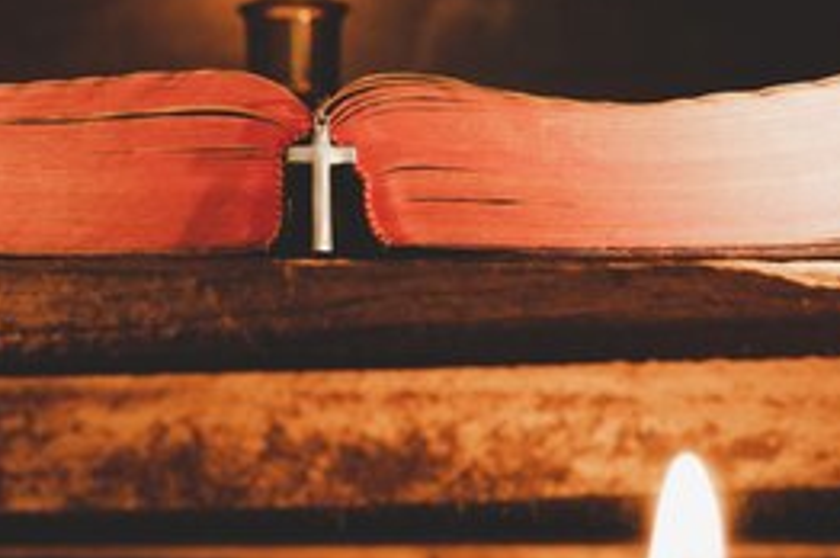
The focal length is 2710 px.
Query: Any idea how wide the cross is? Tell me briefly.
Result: Probably around 1.3 cm.
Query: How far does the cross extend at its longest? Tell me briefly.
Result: Around 2.8 cm, longest side.
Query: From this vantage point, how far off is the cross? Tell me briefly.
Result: About 57.3 cm from the camera.
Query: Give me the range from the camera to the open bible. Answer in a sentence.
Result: The depth is 55.6 cm.
